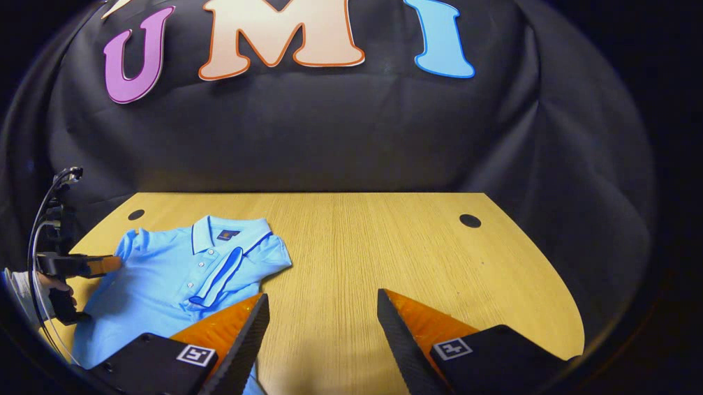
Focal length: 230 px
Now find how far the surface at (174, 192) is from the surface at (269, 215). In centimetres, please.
33.5 cm
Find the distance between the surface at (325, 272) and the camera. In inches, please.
12.7 in
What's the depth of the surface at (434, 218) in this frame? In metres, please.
0.470 m
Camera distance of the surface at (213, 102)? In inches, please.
14.8 in
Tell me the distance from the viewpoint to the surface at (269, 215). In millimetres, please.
454 mm
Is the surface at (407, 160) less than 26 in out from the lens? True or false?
true
